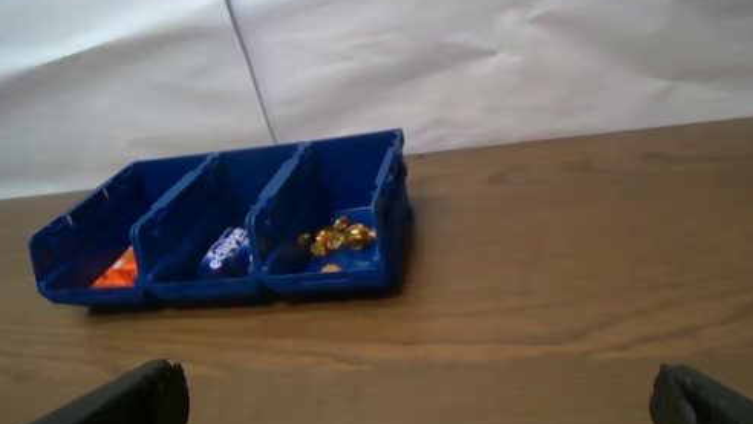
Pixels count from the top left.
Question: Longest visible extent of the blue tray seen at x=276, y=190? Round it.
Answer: about 12 inches

